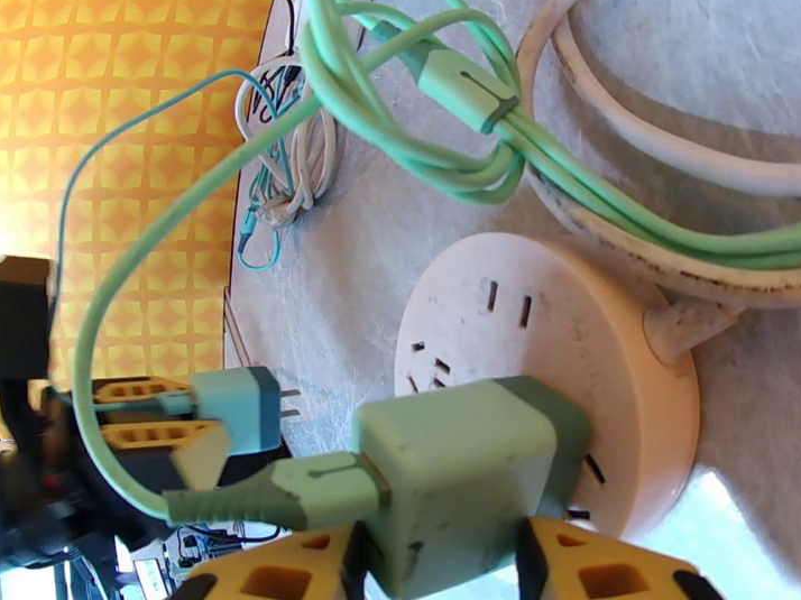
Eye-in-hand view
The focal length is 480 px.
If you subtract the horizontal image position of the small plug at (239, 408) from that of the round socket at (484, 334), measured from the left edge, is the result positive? yes
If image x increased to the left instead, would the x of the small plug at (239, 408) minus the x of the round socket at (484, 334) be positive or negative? positive
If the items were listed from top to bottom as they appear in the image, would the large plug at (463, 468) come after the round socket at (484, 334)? yes
